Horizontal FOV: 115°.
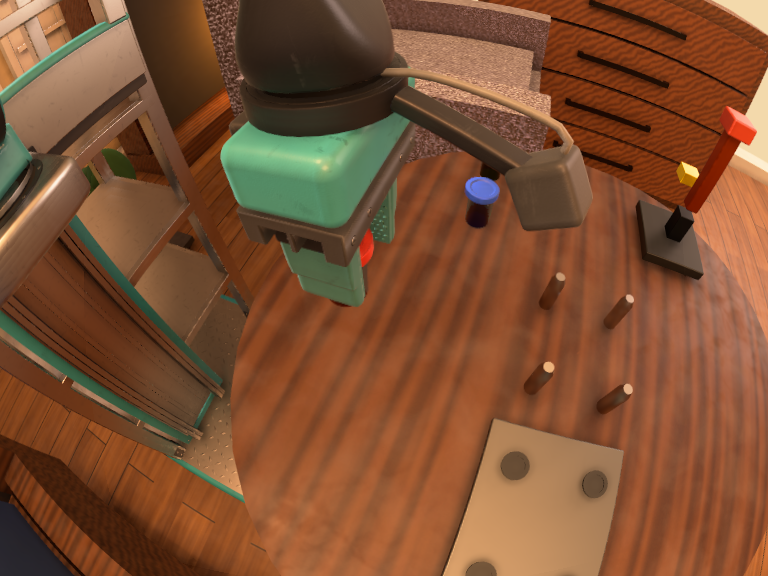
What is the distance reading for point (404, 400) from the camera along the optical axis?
1.126 feet

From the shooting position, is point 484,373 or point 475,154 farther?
point 484,373

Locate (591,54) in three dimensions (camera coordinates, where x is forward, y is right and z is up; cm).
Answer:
(121.6, 86.1, 96.9)

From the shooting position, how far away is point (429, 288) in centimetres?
41.3

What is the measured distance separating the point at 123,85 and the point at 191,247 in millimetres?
1219

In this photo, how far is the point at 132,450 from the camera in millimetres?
1034

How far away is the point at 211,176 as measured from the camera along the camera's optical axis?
182.2cm

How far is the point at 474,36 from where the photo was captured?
1134 mm

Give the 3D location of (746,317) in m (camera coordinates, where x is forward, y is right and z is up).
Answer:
(0.368, 0.515, -0.042)

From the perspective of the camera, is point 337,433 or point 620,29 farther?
point 620,29

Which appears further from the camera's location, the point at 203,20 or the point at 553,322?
the point at 203,20

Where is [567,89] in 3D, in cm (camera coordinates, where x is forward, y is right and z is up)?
(139.3, 80.8, 87.4)

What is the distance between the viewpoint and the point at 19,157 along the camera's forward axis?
252mm

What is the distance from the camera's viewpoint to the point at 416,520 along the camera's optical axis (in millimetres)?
280

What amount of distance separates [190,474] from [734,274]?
2.515 m

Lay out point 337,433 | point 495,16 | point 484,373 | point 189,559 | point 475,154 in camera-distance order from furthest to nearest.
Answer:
point 495,16, point 189,559, point 484,373, point 337,433, point 475,154

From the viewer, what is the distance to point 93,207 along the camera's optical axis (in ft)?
2.494

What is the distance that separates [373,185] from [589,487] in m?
0.308

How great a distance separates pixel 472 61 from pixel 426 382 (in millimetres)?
1034

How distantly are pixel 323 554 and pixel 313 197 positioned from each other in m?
0.289

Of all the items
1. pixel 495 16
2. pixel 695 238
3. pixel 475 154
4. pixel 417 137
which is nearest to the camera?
pixel 475 154

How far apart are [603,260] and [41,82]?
75.4cm

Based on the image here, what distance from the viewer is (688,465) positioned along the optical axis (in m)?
0.278
